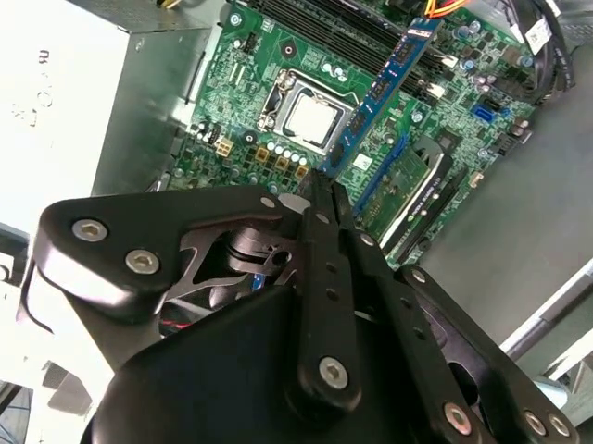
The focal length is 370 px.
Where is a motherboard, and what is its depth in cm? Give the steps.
Position in the image: (295, 67)
Opposite edges: (211, 61), (494, 161)
Apparent span = √((494 - 211)² + (161 - 61)²) = 300 px
Actual span ≈ 24.5 cm
Depth = focal length × actual span / apparent span = 370 × 24.5 / 300 = 30.2 cm
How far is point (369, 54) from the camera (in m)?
0.27
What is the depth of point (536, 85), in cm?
23.1
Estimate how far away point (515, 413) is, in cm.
8.1
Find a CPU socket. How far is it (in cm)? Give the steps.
Position in the image: (303, 111)
Opposite edges: (293, 141), (318, 83)
Apparent span = √((318 - 293)² + (141 - 83)²) = 63 px
Actual span ≈ 4.9 cm
Depth = focal length × actual span / apparent span = 370 × 4.9 / 63 = 28.8 cm
